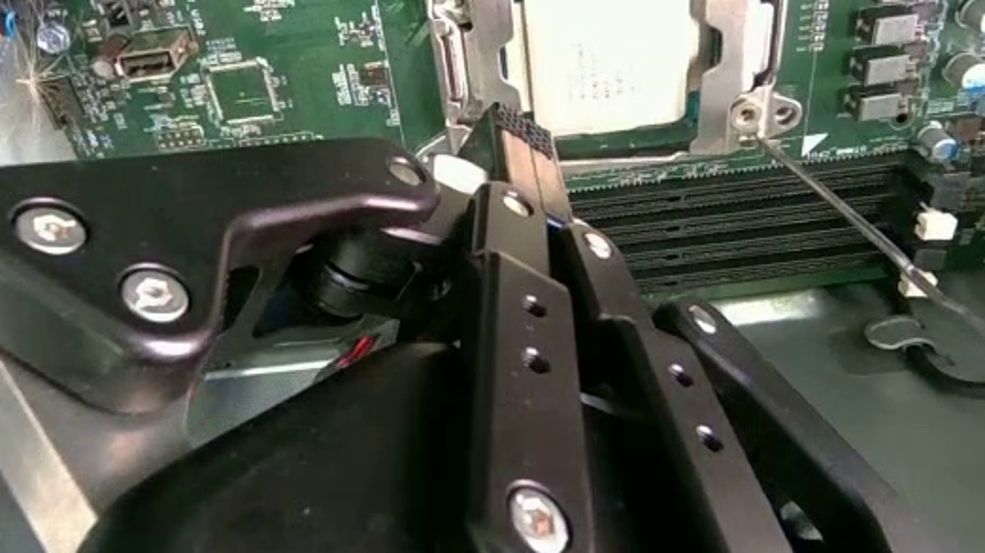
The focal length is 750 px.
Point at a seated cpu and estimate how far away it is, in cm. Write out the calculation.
Location: (606, 29)
Endpoints: (523, 54), (699, 37)
Size in pixels = √((699 - 523)² + (54 - 37)²) = 177 px
True size ≈ 4.2 cm
Depth = focal length × true size / size in pixels = 750 × 4.2 / 177 = 17.8 cm
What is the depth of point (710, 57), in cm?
17.8
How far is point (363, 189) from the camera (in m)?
0.10
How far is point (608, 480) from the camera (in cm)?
8.2
